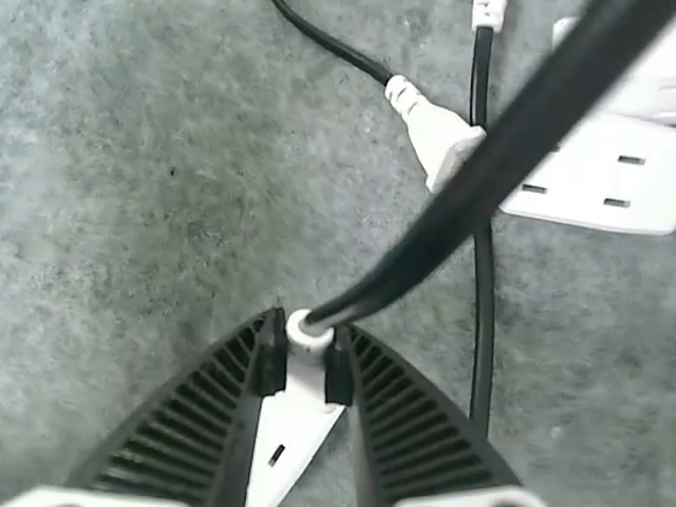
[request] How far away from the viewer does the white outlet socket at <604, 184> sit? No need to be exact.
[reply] Maybe 15 centimetres.
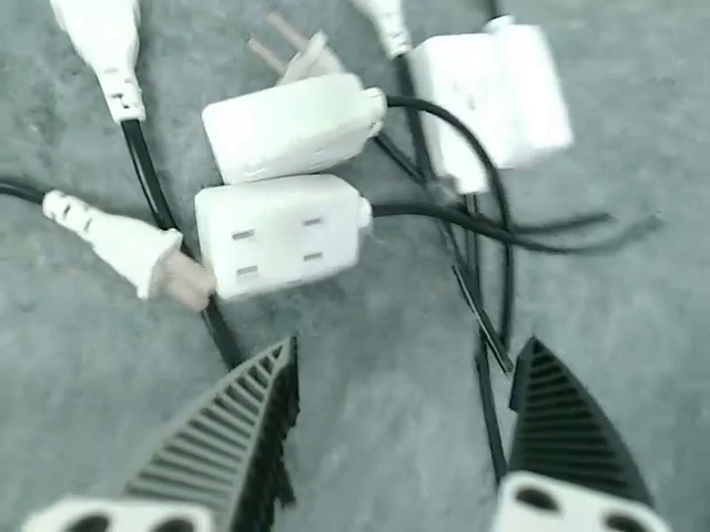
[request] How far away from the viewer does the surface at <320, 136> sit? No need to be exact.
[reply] Maybe 14 centimetres.
